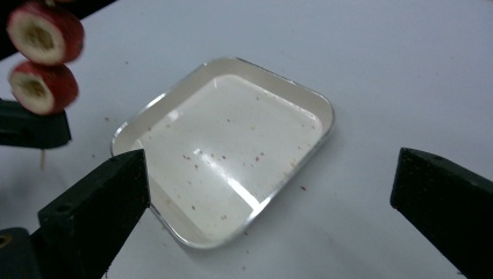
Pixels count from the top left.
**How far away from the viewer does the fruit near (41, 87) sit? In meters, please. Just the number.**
0.137

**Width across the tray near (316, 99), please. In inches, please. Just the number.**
6.1

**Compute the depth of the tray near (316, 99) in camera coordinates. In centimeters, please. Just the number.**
20.7

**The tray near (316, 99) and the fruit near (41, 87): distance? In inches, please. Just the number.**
7.2

